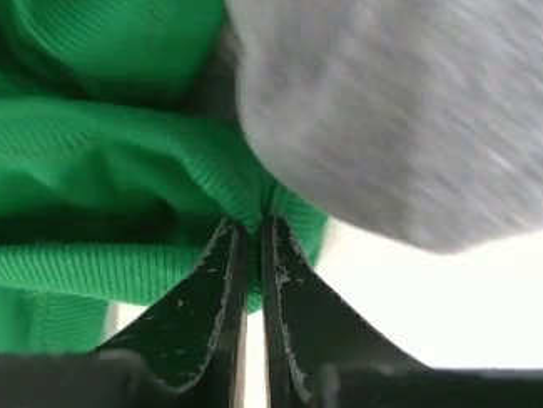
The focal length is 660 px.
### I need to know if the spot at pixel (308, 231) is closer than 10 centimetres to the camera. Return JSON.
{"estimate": false}

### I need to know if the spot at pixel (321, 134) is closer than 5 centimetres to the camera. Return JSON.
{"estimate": false}

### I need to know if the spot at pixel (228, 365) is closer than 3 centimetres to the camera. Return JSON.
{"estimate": false}

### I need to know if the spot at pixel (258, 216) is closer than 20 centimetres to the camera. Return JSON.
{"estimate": true}

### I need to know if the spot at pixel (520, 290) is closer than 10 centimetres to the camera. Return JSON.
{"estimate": false}

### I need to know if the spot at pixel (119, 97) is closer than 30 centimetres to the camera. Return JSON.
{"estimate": true}

